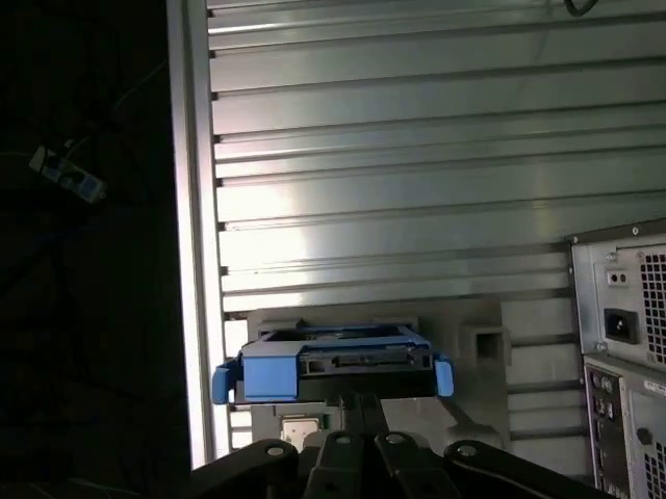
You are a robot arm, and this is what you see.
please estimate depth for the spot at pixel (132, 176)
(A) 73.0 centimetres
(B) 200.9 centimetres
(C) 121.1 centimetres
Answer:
C
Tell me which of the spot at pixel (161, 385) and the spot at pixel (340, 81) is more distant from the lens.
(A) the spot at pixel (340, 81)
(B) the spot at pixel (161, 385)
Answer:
B
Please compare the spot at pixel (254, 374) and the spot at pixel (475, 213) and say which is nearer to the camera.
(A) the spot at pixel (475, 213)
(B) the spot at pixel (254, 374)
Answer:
B
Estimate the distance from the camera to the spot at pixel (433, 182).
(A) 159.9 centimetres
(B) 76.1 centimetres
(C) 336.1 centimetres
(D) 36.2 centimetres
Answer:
D
